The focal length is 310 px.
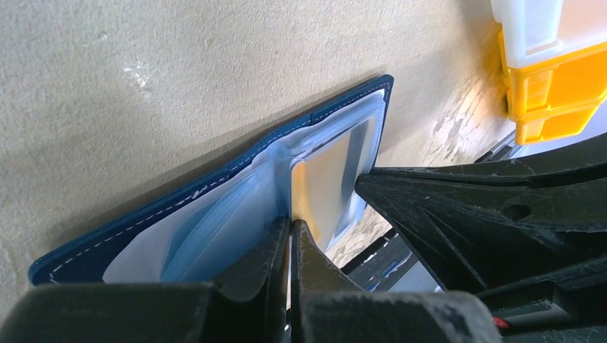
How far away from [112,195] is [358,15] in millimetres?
114

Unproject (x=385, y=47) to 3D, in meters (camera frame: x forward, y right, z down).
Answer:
(0.153, 0.041, -0.061)

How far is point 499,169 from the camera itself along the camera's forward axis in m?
0.136

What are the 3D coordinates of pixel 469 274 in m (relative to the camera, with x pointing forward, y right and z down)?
(0.150, 0.082, 0.051)

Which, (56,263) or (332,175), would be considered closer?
(56,263)

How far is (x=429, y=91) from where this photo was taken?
0.690 feet

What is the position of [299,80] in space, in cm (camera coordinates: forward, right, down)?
(12.5, -0.2, -3.7)

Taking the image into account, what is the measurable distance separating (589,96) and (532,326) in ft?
0.868

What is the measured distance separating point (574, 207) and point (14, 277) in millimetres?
175

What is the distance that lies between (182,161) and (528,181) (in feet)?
0.446

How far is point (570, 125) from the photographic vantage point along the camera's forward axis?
366 millimetres

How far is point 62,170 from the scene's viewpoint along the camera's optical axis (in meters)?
0.082

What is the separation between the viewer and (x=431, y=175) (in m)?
0.152

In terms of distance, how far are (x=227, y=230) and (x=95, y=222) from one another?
47 mm

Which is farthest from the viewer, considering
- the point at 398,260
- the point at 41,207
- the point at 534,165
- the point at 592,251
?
the point at 398,260

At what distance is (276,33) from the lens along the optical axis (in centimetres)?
10.7

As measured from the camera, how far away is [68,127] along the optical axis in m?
0.078

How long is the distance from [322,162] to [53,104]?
3.91 inches

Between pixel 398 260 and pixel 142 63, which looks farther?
pixel 398 260

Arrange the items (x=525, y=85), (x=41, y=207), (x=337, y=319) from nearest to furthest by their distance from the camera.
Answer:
(x=337, y=319)
(x=41, y=207)
(x=525, y=85)

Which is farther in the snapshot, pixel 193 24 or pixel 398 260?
pixel 398 260

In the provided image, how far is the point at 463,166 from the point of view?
149 mm

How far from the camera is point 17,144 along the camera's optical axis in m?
0.073
